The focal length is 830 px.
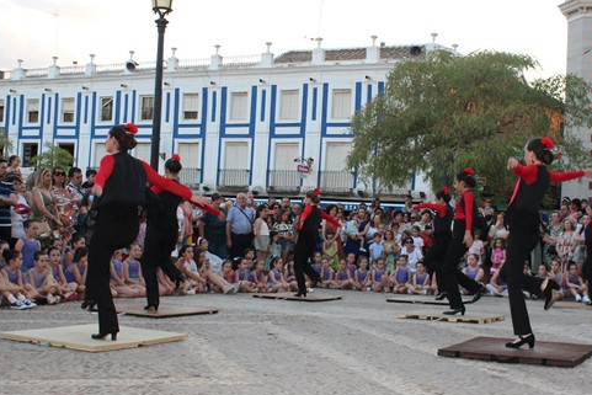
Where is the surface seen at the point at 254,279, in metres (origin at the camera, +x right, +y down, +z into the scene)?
(-0.77, 1.52, 15.33)

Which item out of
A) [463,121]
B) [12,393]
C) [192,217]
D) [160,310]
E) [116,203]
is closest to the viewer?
[12,393]

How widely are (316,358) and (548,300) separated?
8.70ft

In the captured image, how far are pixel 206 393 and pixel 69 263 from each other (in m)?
7.61

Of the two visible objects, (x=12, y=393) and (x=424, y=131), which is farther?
(x=424, y=131)

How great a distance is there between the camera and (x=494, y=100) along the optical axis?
25545 millimetres

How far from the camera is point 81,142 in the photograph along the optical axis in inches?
1897

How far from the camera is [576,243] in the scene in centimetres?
1551

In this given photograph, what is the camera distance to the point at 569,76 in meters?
24.4

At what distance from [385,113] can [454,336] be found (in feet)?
62.3

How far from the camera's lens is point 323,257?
57.0ft

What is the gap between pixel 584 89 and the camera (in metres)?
24.8

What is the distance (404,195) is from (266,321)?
29244 millimetres

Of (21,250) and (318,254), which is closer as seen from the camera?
(21,250)

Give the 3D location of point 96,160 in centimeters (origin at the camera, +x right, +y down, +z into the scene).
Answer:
(-1131, -210, 4749)

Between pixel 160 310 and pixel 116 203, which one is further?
pixel 160 310

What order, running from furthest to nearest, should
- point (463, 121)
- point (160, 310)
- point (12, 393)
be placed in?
point (463, 121) → point (160, 310) → point (12, 393)

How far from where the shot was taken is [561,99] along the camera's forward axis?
81.9ft

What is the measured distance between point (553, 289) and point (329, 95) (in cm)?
3349

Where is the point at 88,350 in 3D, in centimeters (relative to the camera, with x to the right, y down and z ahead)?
(-172, 126, 690)

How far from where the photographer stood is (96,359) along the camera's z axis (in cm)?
653

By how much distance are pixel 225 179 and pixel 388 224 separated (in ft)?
84.6

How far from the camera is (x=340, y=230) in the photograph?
17661mm
